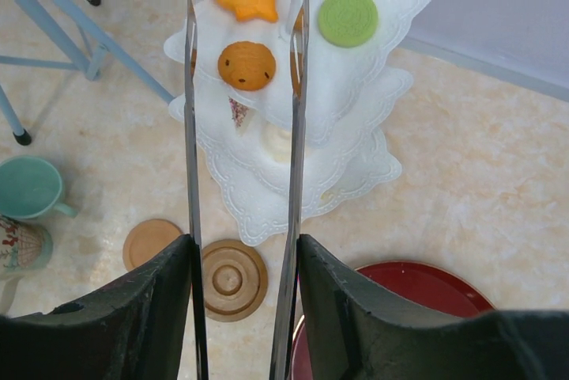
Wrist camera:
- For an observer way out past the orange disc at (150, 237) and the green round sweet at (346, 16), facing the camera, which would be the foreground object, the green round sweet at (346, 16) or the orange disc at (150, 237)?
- The orange disc.
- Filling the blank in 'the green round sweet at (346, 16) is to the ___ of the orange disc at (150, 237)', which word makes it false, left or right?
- Left.
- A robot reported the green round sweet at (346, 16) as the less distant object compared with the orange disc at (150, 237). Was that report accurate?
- Yes.
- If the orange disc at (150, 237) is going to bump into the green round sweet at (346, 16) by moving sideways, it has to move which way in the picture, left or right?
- Right.
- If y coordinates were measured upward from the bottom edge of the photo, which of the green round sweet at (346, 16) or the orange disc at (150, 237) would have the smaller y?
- The orange disc.
